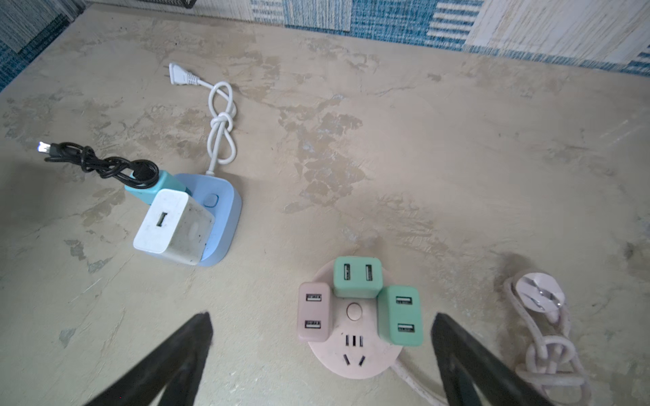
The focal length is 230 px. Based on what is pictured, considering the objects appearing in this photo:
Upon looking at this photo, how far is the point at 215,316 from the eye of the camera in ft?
0.824

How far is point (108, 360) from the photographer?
0.239 meters

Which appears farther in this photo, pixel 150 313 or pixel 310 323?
pixel 150 313

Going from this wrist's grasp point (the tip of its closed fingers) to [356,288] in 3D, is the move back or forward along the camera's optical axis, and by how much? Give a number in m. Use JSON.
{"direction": "forward", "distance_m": 0.090}

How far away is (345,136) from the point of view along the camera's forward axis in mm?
336

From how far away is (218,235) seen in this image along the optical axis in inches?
10.10

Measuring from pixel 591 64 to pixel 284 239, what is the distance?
1.865ft

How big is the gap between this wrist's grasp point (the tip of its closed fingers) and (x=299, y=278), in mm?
173

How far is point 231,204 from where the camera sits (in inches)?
10.66

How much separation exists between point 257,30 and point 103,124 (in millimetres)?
305

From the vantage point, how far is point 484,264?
262mm

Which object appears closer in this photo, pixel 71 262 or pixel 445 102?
pixel 71 262

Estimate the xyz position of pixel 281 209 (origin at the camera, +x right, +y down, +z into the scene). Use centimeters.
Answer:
(-5.1, 1.0, 29.7)

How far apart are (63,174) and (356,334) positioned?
454mm

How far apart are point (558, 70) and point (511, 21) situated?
108mm

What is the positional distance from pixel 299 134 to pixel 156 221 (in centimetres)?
21.0

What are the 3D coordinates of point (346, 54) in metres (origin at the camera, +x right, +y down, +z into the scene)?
(0.045, -0.242, 0.404)

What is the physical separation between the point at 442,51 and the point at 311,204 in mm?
347

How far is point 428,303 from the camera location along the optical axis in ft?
0.814

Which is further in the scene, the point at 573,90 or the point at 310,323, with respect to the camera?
the point at 573,90

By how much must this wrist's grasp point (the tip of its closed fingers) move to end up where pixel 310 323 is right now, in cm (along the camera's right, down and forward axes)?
(-0.9, 3.9, 8.3)

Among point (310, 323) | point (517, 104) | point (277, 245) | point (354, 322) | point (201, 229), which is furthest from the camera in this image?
point (517, 104)

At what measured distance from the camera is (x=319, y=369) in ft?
0.750

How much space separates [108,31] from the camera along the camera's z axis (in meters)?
0.461

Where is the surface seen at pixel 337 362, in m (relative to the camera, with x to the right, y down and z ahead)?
(0.014, 0.135, 0.206)

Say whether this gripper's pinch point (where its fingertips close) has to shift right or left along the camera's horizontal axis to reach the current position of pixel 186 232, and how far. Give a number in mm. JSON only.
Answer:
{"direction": "left", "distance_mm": 128}

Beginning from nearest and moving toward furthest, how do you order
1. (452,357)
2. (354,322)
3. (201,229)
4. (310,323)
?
(452,357)
(310,323)
(354,322)
(201,229)
